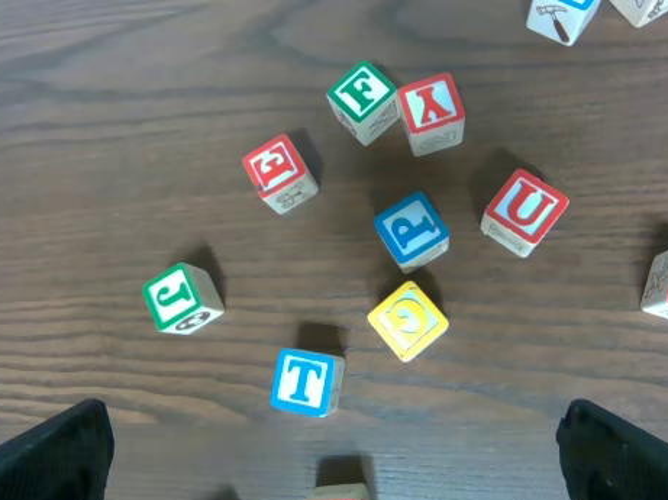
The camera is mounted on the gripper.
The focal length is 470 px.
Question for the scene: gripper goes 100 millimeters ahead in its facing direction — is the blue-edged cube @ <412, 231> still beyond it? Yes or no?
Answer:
yes
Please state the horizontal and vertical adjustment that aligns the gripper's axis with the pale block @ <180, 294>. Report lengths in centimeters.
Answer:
8.4 centimeters to the left; 6.0 centimeters down
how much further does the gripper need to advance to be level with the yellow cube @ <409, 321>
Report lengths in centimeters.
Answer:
12.6 centimeters
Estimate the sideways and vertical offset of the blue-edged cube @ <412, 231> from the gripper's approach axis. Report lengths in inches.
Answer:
1.7 inches to the right; 0.8 inches down
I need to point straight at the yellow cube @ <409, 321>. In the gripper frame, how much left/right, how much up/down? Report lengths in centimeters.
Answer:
3.9 centimeters to the right; 5.7 centimeters down
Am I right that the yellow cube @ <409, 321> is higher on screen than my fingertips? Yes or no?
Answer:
yes
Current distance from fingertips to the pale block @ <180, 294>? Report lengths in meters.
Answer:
0.188 meters
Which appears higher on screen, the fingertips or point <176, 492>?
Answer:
the fingertips
